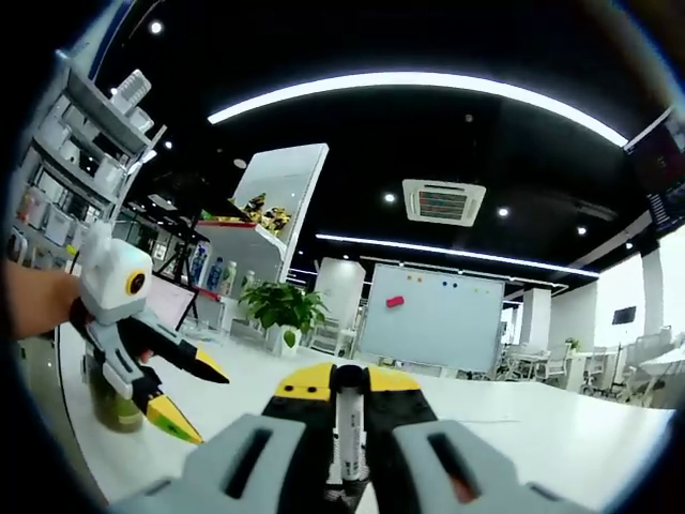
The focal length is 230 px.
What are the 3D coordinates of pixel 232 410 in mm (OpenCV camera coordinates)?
(-211, 269, 286)

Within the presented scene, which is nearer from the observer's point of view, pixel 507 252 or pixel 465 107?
pixel 465 107

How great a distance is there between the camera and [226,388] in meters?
0.365

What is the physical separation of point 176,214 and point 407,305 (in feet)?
20.785

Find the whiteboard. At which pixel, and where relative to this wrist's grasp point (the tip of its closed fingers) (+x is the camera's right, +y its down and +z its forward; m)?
(434,332), offset (0.483, 0.405, 1.139)

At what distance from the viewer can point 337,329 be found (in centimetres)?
366.7

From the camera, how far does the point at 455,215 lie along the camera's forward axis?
2.688 metres

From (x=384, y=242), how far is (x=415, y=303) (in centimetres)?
351.6

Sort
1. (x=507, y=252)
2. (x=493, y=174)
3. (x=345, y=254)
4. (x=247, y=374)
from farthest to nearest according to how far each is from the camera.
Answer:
(x=345, y=254), (x=507, y=252), (x=493, y=174), (x=247, y=374)

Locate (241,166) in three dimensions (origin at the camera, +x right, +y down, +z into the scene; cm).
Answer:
(-164.0, -133.2, 283.4)

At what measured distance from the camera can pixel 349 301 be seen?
5296 mm

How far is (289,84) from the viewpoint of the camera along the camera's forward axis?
1497mm

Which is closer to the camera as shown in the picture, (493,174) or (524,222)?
(493,174)

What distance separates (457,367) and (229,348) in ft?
4.052

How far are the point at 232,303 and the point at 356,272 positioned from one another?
4.657m

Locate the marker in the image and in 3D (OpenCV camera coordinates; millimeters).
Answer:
(345, 428), at (-5, 98, 102)

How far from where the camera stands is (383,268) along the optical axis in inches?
58.24

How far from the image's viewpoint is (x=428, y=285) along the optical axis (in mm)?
1364

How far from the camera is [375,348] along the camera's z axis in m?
1.329
